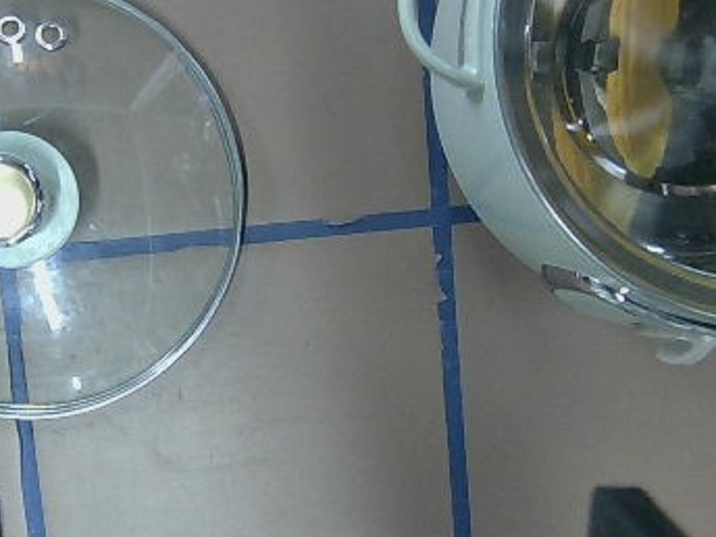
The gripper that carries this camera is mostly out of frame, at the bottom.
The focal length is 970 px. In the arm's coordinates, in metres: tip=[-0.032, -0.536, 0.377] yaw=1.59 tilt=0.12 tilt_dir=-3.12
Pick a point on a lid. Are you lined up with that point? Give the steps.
Lid: pixel (23, 194)
Spot straight below the gripper: (261, 293)
Error right in the image ≈ -0.113 m
Error up in the image ≈ 0.055 m
Image right, in the arm's axes = (cos(yaw), sin(yaw)) = (cos(1.59), sin(1.59)) = (-0.019, 1.000)
Image up, in the arm's axes = (-sin(yaw), cos(yaw)) = (-1.000, -0.019)
Move = error right · image right + error up · image up = -0.113 · (-0.019, 1.000) + 0.055 · (-1.000, -0.019) = (-0.053, -0.114) m
Goal = tip + move = (-0.032, -0.536) + (-0.053, -0.114) = (-0.085, -0.650) m
Distance to move = √((-0.053)² + (-0.114)²) = 0.126 m
Lined up (within 0.02 m)? 0.126 ≥ 0.02, so no
